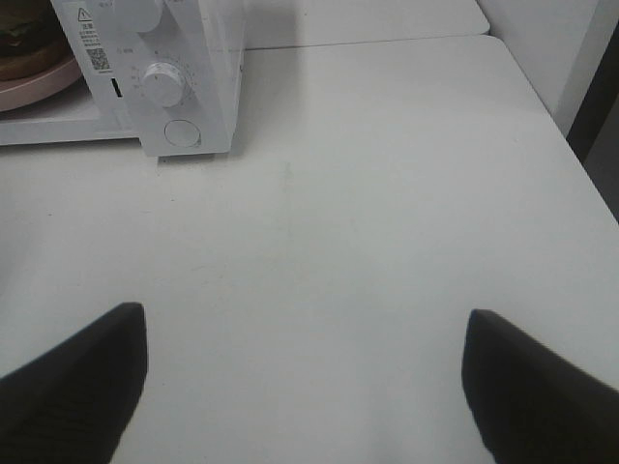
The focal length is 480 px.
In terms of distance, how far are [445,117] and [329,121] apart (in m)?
0.134

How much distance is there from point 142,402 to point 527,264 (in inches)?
13.17

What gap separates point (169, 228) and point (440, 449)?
306mm

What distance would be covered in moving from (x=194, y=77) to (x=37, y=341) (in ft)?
0.868

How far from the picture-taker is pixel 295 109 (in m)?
0.589

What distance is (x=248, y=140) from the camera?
55.5 cm

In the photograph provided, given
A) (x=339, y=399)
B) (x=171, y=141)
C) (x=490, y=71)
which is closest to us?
(x=339, y=399)

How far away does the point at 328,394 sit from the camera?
35.8cm

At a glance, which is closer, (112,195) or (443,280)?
(443,280)

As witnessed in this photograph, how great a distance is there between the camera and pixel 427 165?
0.511 metres

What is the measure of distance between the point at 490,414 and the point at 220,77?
42.7 centimetres

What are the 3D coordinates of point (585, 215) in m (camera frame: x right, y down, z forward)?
(0.256, 0.000, 0.454)

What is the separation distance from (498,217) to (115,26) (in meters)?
0.379

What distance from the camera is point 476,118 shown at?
0.557 meters

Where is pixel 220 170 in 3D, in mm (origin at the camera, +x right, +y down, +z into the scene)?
(-98, -48, 527)

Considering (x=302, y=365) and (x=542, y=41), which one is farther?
(x=542, y=41)

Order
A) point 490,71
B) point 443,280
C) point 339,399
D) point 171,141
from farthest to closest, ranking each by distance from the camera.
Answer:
1. point 490,71
2. point 171,141
3. point 443,280
4. point 339,399

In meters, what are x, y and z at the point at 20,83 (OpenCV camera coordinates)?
(-0.285, -0.129, 0.482)

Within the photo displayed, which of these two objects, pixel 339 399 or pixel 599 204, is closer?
pixel 339 399

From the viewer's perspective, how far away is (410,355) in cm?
37.4

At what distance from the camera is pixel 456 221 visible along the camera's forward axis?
459mm

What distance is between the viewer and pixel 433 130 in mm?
548

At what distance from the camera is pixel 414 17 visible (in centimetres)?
71.1
